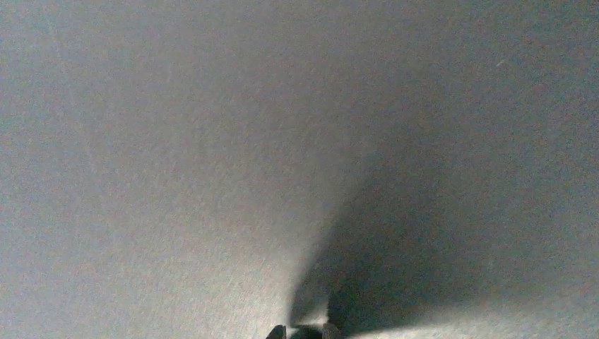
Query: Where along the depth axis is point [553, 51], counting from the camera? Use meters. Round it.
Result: approximately 0.08m
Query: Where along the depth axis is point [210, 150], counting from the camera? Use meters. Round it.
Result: approximately 0.12m
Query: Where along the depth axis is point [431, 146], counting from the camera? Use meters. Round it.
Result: approximately 0.09m
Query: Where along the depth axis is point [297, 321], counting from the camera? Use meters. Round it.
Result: approximately 0.11m
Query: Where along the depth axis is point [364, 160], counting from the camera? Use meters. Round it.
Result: approximately 0.10m
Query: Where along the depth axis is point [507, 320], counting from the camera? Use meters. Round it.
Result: approximately 0.09m
